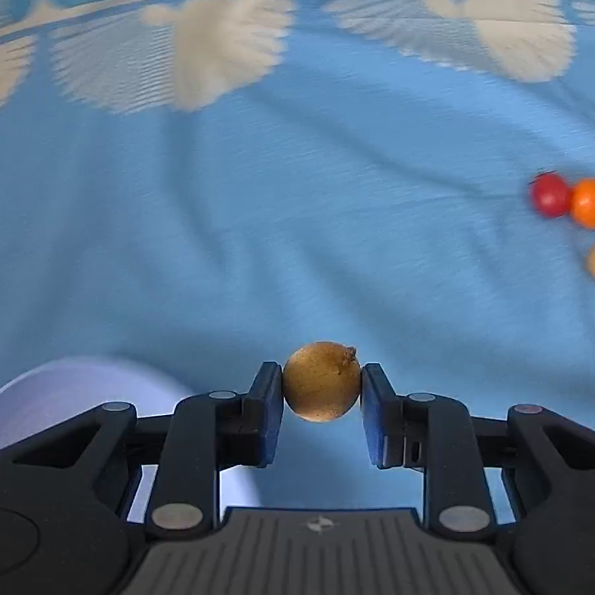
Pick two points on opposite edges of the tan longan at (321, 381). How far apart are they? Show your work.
True span: about 2.3 cm
Opposite edges: (321, 341), (321, 421)
Span in pixels = 421 - 341 = 80 px
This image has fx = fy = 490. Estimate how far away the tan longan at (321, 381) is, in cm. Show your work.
Distance = focal length * true span / span in pixels = 490 * 2.3 / 80 = 14.1 cm
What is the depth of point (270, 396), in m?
0.11
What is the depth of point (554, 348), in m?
0.28
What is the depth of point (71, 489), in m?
0.06
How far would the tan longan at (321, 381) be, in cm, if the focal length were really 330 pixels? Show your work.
Distance = focal length * true span / span in pixels = 330 * 2.3 / 80 = 9.5 cm
